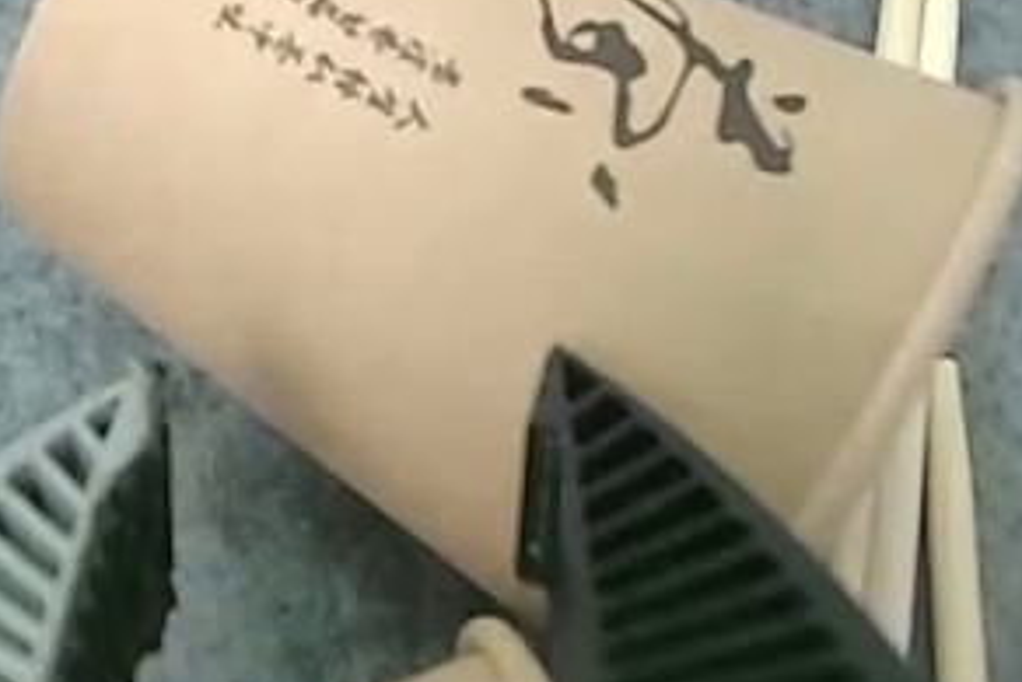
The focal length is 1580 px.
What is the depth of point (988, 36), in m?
0.227
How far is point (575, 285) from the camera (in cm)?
13.6
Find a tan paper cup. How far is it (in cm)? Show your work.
Position in the image: (369, 134)
Opposite edges: (8, 80), (911, 391)
Span in pixels = sqrt((911 - 8)^2 + (391 - 80)^2) = 955 px
True span: about 9.0 cm
Distance from the camera = focal length * true span / span in pixels = 1580 * 9.0 / 955 = 14.9 cm
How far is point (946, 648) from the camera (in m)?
0.181
